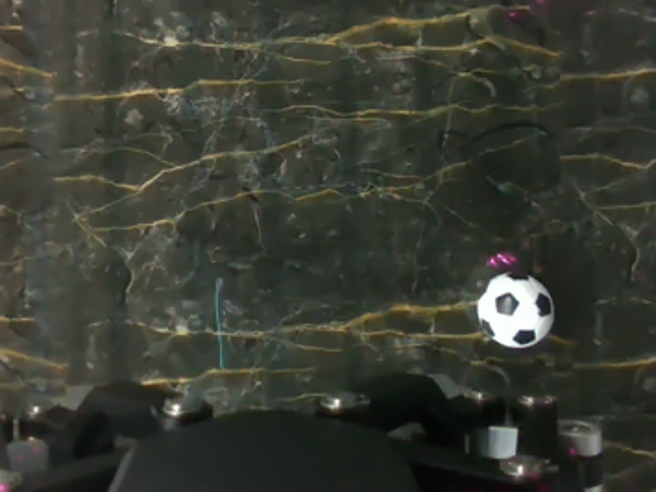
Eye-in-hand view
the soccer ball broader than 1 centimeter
Yes

